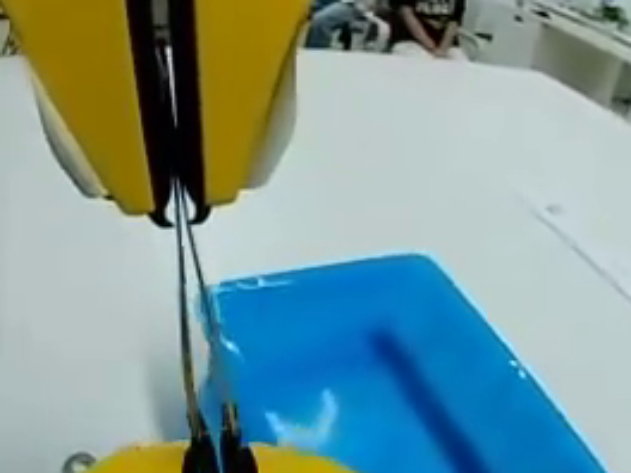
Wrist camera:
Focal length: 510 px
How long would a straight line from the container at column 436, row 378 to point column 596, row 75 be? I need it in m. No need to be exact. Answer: roughly 3.62 metres
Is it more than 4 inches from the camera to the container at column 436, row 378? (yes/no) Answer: Yes
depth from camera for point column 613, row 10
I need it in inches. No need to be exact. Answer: Looks like 164 inches.
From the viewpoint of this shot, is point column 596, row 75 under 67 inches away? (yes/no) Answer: No
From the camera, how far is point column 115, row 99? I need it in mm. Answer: Point column 115, row 99 sits about 51 millimetres away.
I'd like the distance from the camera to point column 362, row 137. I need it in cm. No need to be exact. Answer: Approximately 51 centimetres.
